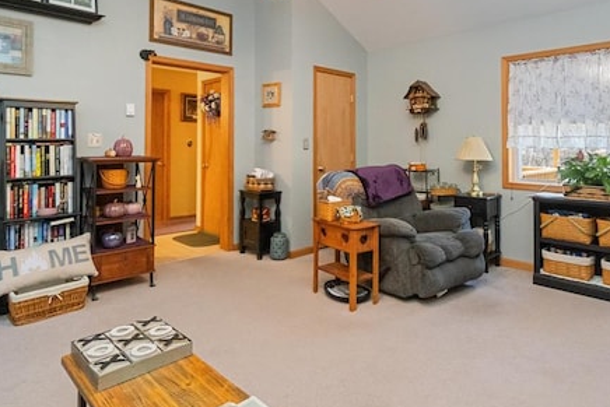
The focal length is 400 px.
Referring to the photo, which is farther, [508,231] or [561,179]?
[508,231]

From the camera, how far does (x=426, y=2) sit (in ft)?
12.8

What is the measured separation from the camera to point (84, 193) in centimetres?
353

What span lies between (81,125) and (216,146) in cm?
172

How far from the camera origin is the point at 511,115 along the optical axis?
3867 millimetres

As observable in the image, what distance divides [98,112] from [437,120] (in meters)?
3.49

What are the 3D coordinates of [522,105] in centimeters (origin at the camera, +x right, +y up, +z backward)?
(215, 97, -378)

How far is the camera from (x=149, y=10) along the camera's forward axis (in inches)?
153

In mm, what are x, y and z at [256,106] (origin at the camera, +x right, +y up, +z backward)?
(-577, 1183, -4835)

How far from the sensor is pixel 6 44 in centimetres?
318

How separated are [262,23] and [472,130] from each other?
2.72m

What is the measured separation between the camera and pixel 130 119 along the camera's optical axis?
3933 millimetres

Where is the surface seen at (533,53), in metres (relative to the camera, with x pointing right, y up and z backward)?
(2.21, 1.44, -3.64)

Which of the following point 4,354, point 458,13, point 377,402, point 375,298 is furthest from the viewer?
point 458,13

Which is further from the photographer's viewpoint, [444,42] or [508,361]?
[444,42]

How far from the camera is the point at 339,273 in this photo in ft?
10.5

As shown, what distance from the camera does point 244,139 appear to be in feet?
15.8

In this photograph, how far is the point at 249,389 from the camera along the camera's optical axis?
2.11 meters

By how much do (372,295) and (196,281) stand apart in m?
1.61

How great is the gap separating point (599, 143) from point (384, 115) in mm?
2391

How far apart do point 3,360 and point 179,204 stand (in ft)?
13.7

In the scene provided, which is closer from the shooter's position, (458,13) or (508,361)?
(508,361)

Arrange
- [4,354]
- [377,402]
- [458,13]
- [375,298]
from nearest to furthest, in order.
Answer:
[377,402], [4,354], [375,298], [458,13]
